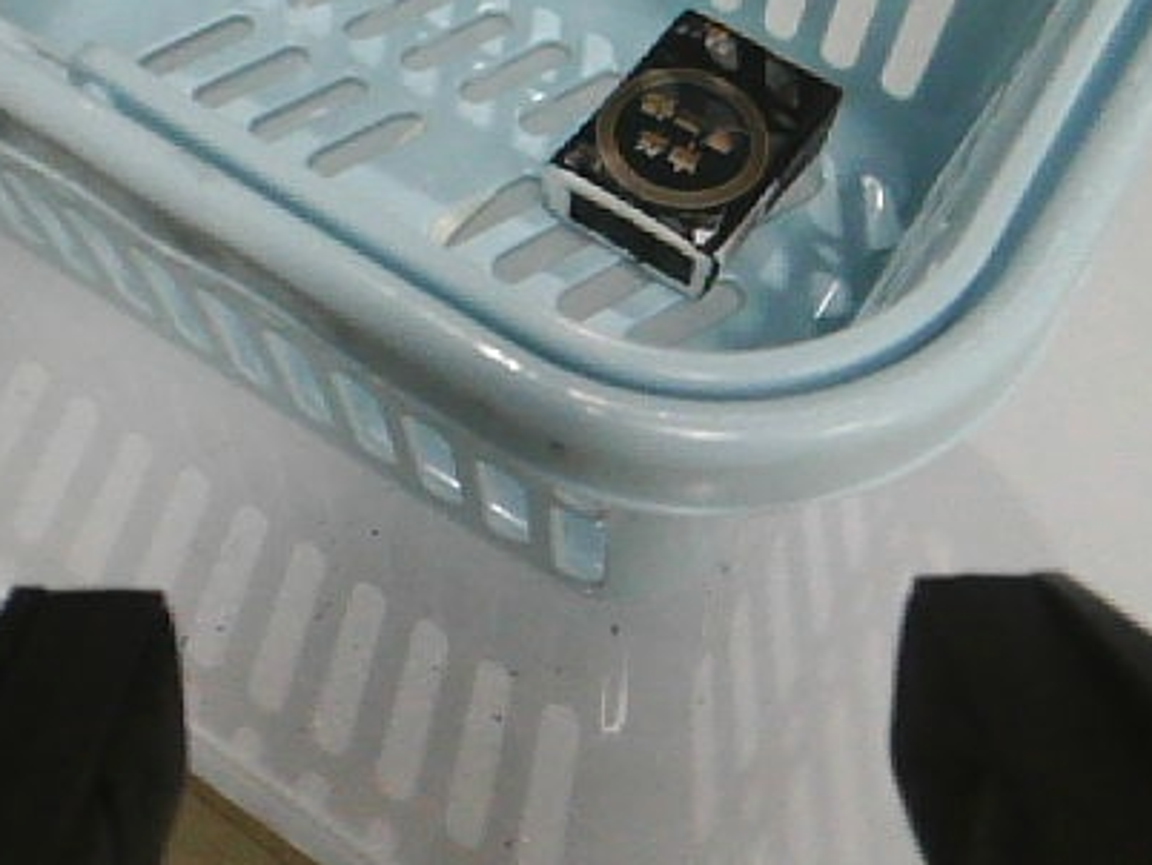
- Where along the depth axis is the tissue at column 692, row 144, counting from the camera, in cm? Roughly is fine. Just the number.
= 39
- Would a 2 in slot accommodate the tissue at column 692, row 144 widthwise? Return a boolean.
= false
